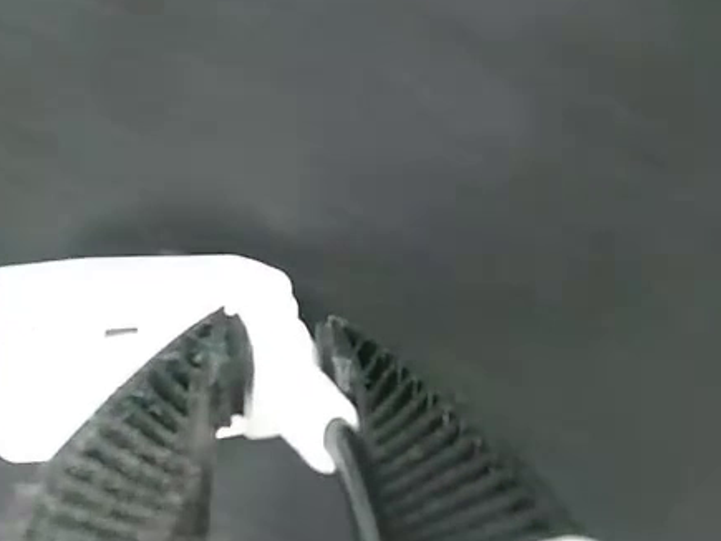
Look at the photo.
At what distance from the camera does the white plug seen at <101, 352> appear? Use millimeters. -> 132 mm.
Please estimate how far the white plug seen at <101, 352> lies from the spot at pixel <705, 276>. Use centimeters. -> 12 cm.
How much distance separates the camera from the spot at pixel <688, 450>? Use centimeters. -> 17 cm.
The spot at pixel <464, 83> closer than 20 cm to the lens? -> Yes.
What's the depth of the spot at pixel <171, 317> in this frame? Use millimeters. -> 135 mm.
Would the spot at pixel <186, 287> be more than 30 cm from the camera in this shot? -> No.
